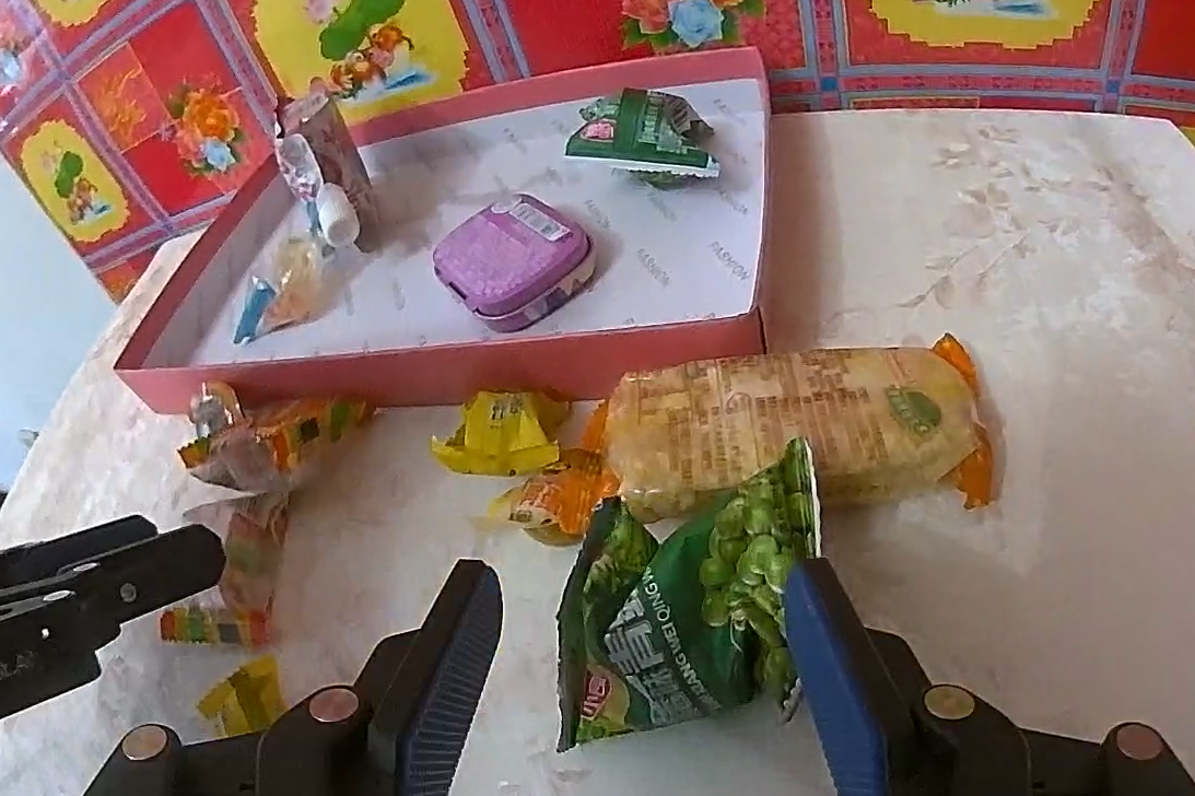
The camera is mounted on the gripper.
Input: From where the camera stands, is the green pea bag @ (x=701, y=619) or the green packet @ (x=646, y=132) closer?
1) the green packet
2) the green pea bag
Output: 2)
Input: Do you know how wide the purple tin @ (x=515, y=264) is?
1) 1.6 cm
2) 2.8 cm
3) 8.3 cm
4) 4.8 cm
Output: 4)
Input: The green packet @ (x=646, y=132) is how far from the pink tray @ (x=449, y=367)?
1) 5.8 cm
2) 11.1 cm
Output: 2)
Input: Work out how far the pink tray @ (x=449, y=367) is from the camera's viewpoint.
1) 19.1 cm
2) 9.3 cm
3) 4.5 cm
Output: 1)
